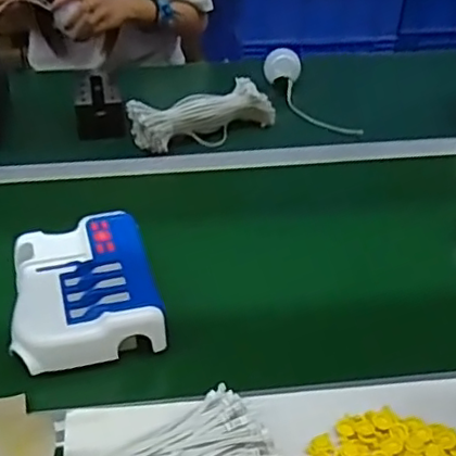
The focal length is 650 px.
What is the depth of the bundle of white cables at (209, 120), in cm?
97.6
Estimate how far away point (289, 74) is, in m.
1.03
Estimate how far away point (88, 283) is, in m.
0.64
